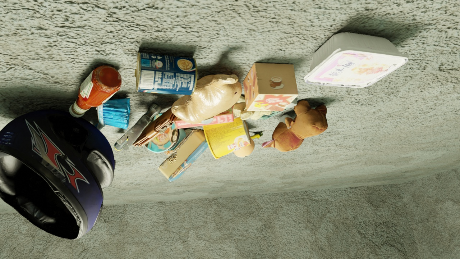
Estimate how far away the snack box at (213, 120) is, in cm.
88.6
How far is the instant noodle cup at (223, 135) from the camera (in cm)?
95.1
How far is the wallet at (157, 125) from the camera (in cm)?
85.4
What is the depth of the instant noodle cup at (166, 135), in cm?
97.8
